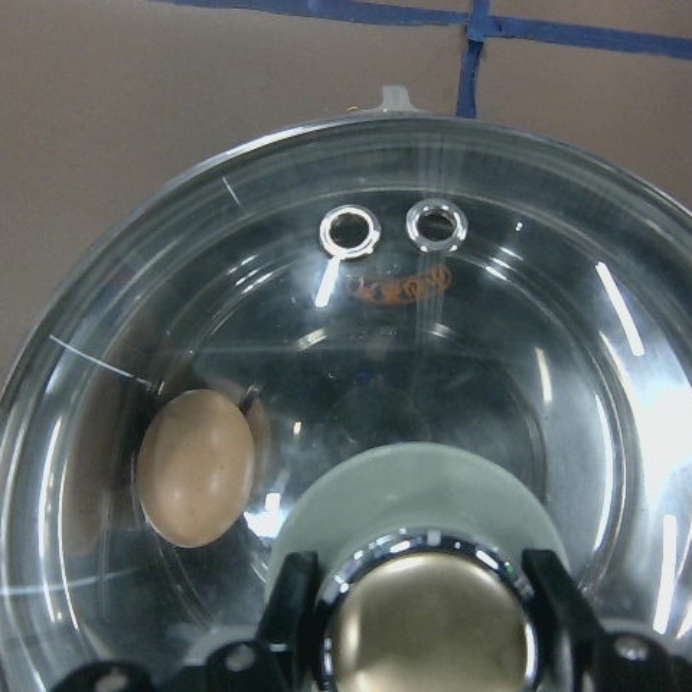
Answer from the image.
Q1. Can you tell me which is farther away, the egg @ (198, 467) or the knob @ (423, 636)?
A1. the egg

